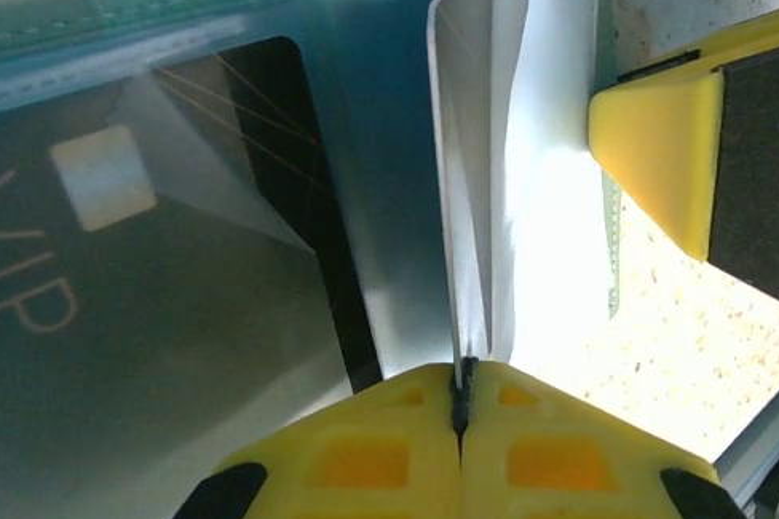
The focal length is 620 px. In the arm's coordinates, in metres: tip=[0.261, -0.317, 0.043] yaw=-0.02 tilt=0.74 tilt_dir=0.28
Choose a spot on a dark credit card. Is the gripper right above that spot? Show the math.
Dark credit card: at (39, 316)
Going straight down, the gripper lands at: (351, 317)
Gap right in the picture ≈ -0.047 m
Gap up in the picture ≈ 0.016 m
Picture right, in the arm's axes = (cos(yaw), sin(yaw)) = (cos(-0.02), sin(-0.02)) = (1.000, -0.020)
Picture up, in the arm's axes = (-sin(yaw), cos(yaw)) = (0.020, 1.000)
Move = gap right × picture right + gap up × picture up = -0.047 × (1.000, -0.020) + 0.016 × (0.020, 1.000) = (-0.047, 0.017) m
Goal = tip + move = (0.261, -0.317) + (-0.047, 0.017) = (0.214, -0.300) m
Length of the move = √((-0.047)² + 0.017²) = 0.050 m
Lined up (within 0.02 m)? 0.050 ≥ 0.02, so no
